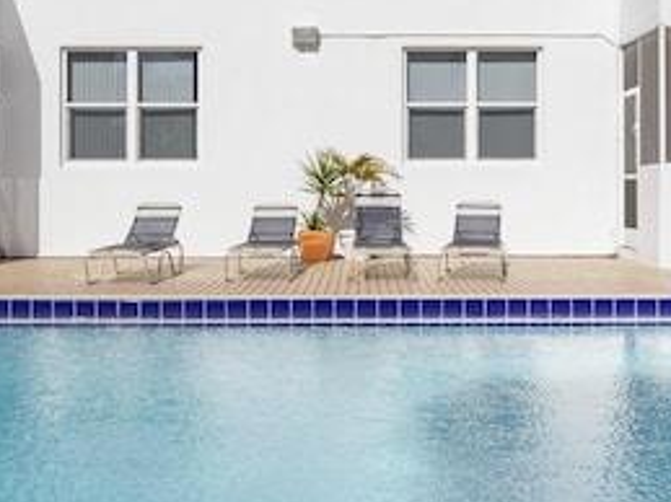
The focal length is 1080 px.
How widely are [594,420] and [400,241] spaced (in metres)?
6.20

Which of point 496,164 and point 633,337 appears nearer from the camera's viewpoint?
point 633,337

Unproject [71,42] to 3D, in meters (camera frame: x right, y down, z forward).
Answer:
(-3.57, -2.83, 14.62)

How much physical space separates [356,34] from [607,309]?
6.06 metres

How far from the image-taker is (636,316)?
33.3ft

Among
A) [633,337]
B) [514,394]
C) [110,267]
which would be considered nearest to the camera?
[514,394]

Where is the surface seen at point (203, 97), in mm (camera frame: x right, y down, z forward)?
(-1788, -2098, 14642)

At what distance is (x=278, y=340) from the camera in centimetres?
954

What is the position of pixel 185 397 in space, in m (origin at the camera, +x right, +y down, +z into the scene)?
(-1.02, 1.00, 7.47)

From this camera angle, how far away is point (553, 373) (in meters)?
8.10

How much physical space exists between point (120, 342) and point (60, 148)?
602cm

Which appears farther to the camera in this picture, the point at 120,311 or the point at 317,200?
the point at 317,200

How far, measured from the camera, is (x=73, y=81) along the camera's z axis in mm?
14760

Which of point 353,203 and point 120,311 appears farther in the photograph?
point 353,203

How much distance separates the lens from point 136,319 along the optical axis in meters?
10.2

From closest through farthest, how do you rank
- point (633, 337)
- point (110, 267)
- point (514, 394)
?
point (514, 394) → point (633, 337) → point (110, 267)

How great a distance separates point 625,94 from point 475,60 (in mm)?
2079

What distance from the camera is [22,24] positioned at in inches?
576

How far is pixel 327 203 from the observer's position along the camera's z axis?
14.5 meters

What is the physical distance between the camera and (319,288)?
11.2m

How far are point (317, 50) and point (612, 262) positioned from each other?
4.84 metres

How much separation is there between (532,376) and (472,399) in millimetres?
858

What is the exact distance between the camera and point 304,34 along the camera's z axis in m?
14.4
